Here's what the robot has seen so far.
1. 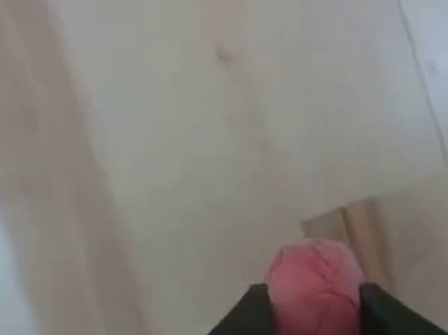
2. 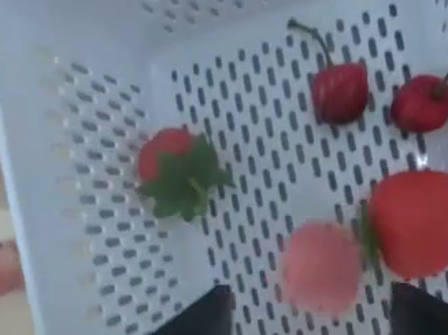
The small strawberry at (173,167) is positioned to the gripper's left.
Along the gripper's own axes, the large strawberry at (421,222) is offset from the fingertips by 0.04m right, 0.00m up and 0.05m forward.
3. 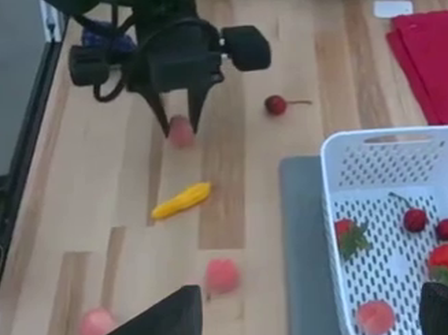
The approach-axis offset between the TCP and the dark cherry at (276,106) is 0.42m.
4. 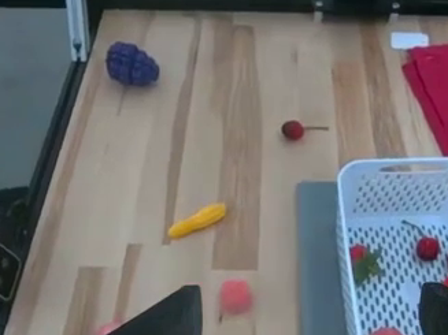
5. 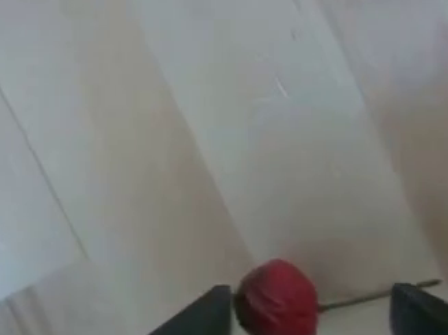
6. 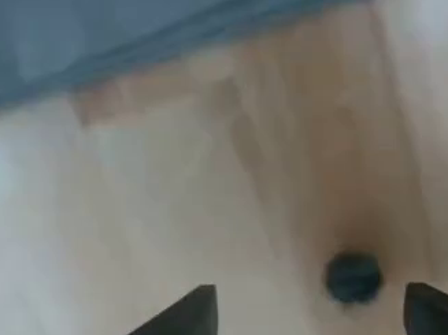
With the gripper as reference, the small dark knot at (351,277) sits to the right.
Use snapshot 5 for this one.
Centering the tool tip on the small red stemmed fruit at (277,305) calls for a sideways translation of 0.01m left.
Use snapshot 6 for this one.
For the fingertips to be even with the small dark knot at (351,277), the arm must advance 0.01m.
